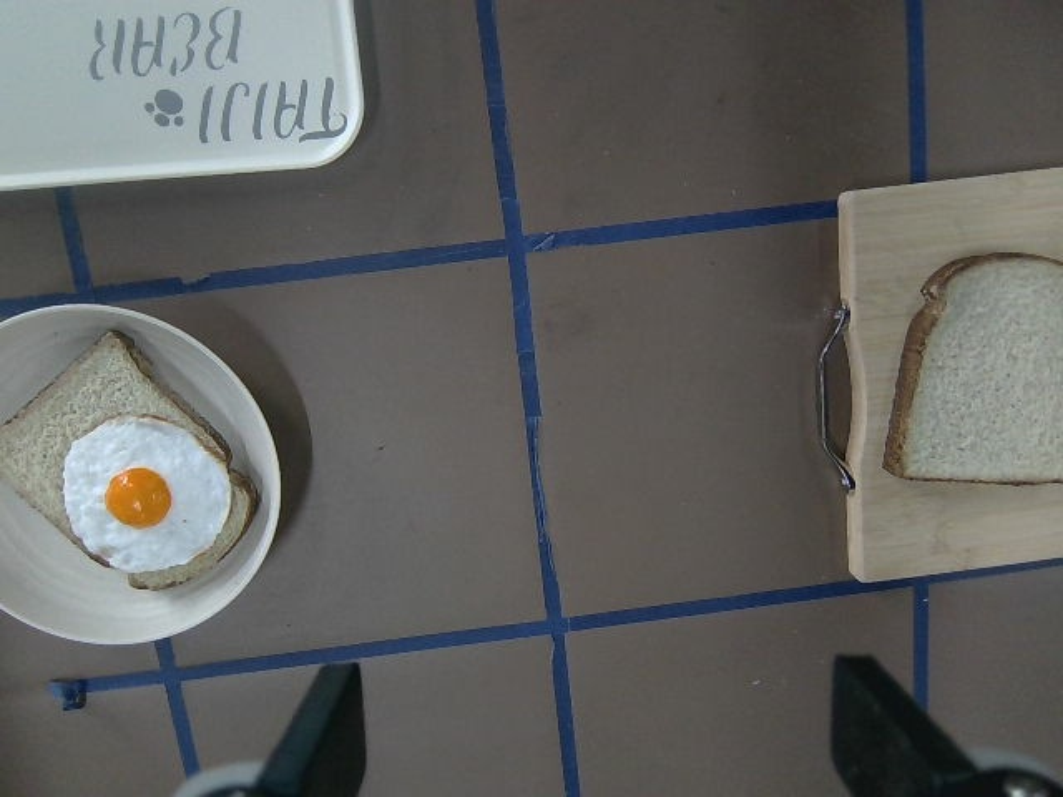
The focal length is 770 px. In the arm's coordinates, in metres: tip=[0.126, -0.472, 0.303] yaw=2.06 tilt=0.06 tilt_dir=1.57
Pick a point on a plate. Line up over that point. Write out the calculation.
Plate: pixel (57, 590)
Where the gripper would land: (531, 425)
Error right in the picture ~ -0.288 m
Error up in the picture ~ -0.092 m
Picture right, in the arm's axes = (cos(yaw), sin(yaw)) = (cos(2.06), sin(2.06)) = (-0.470, 0.883)
Picture up, in the arm's axes = (-sin(yaw), cos(yaw)) = (-0.883, -0.470)
Move = error right * picture right + error up * picture up = -0.288 * (-0.470, 0.883) + (-0.092) * (-0.883, -0.470) = (0.217, -0.211) m
New position = tip + move = (0.126, -0.472) + (0.217, -0.211) = (0.343, -0.683) m
Distance to move = sqrt(0.217**2 + (-0.211)**2) = 0.303 m
Already lined up (within 0.02 m)? 0.303 >= 0.02, so no
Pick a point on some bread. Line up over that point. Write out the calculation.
Bread: pixel (975, 415)
Where the gripper would land: (531, 425)
Error right in the picture ~ 0.259 m
Error up in the picture ~ 0.003 m
Picture right, in the arm's axes = (cos(yaw), sin(yaw)) = (cos(2.06), sin(2.06)) = (-0.470, 0.883)
Picture up, in the arm's axes = (-sin(yaw), cos(yaw)) = (-0.883, -0.470)
Move = error right * picture right + error up * picture up = 0.259 * (-0.470, 0.883) + 0.003 * (-0.883, -0.470) = (-0.124, 0.227) m
New position = tip + move = (0.126, -0.472) + (-0.124, 0.227) = (0.002, -0.245) m
Distance to move = sqrt((-0.124)**2 + 0.227**2) = 0.259 m
Already lined up (within 0.02 m)? 0.259 >= 0.02, so no
